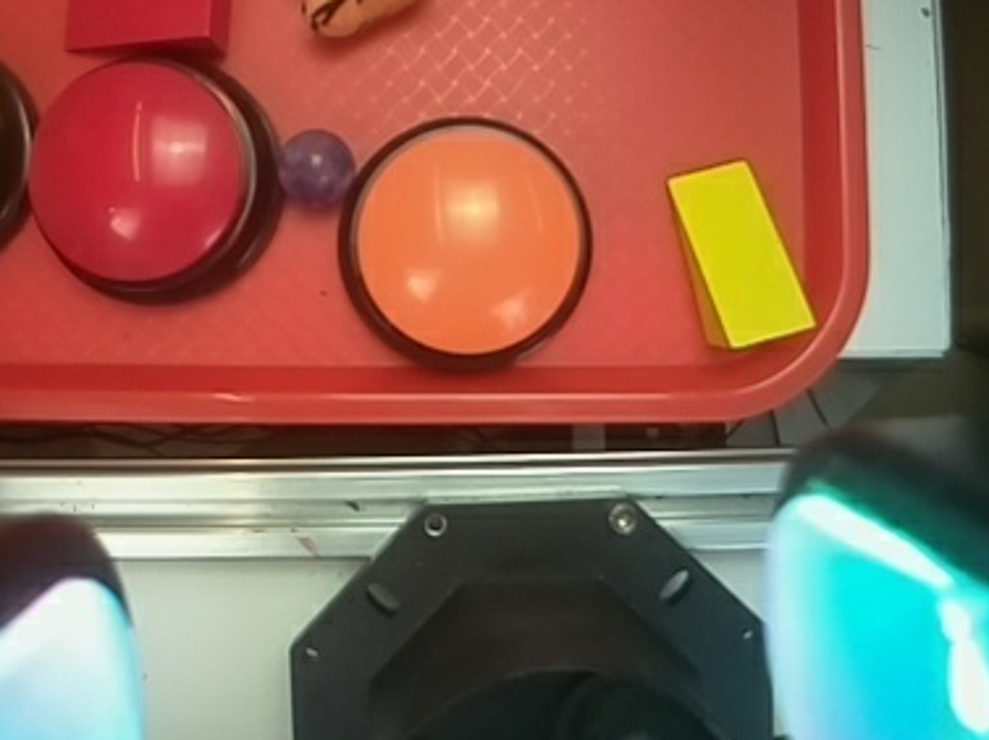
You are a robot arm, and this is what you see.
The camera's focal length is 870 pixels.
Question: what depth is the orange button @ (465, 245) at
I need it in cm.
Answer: Approx. 26.9 cm

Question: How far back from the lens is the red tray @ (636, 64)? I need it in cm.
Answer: Approx. 30.6 cm

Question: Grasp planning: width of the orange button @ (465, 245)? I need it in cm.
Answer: Approx. 8.0 cm

